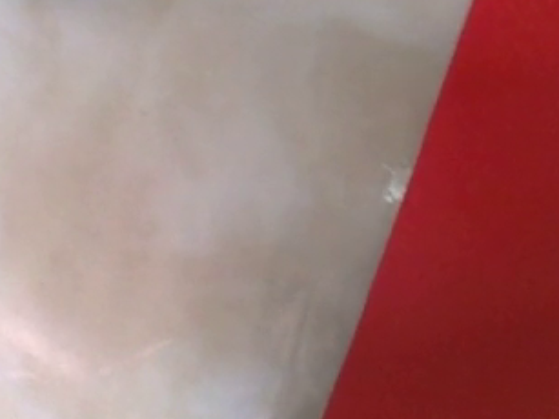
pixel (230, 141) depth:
10.2 cm
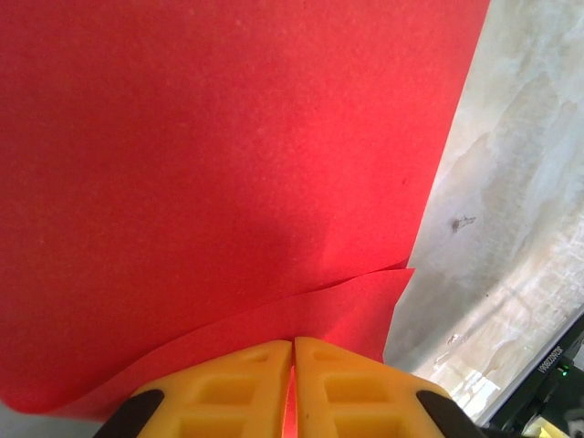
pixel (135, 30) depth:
4.5 cm
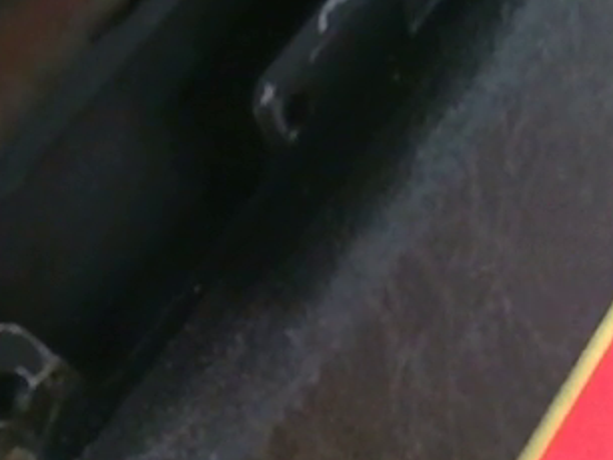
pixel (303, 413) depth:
4.6 cm
